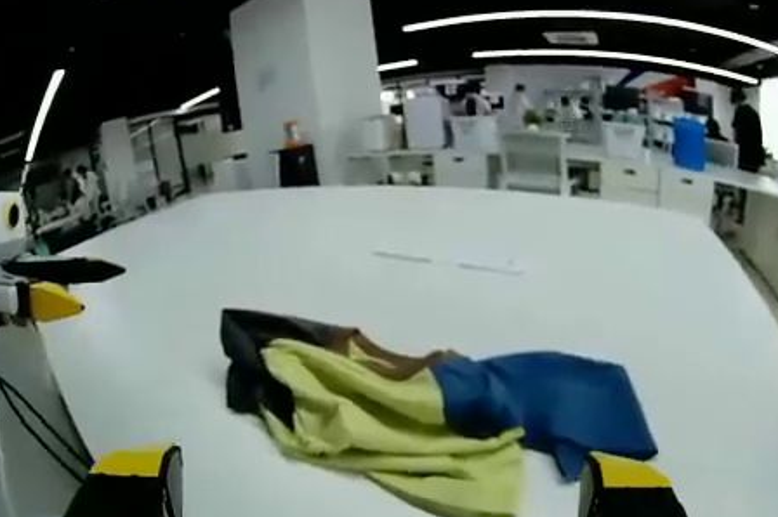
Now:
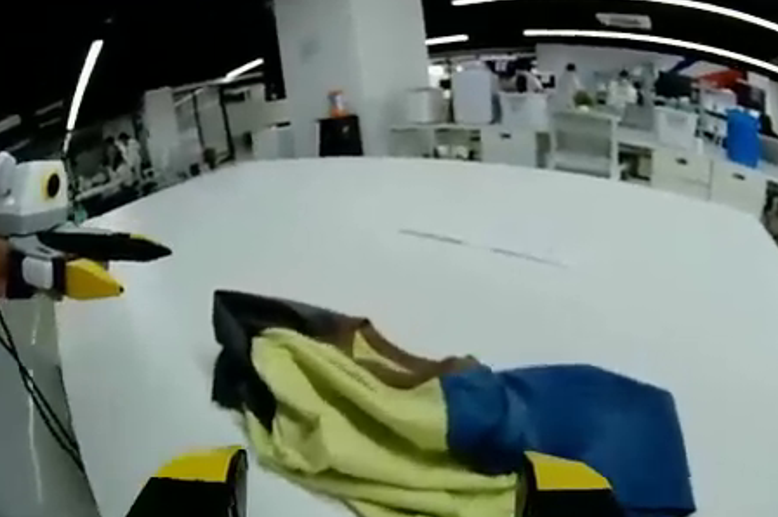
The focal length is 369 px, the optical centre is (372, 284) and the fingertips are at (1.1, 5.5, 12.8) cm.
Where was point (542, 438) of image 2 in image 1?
[523, 408]
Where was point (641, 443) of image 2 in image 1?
[603, 405]
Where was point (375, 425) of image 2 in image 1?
[382, 409]
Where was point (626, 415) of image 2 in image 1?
[588, 386]
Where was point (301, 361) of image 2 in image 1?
[309, 364]
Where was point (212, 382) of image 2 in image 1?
[226, 391]
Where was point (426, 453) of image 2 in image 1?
[427, 427]
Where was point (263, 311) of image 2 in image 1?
[269, 325]
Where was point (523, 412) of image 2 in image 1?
[503, 389]
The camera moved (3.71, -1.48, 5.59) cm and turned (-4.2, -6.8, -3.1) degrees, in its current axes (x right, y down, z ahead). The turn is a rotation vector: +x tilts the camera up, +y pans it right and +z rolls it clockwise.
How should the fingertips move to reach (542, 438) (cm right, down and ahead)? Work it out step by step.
In image 1: (523, 408)
Lens distortion: too large to triangulate
Depth by eye: about 21.8 cm
Right of the camera: about 11.7 cm
Down from the camera: about 10.5 cm
Offset = (right, down, depth) - fingertips = (11.7, 10.5, 21.8) - (1.1, 5.5, 12.8) = (10.6, 5.0, 9.0) cm
Between the fingers? no
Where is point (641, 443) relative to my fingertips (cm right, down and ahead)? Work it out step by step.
In image 1: (603, 405)
Lens distortion: too large to triangulate
Depth by eye: about 19.3 cm
Right of the camera: about 19.2 cm
Down from the camera: about 11.3 cm
Offset = (right, down, depth) - fingertips = (19.2, 11.3, 19.3) - (1.1, 5.5, 12.8) = (18.1, 5.8, 6.5) cm
Between the fingers? no
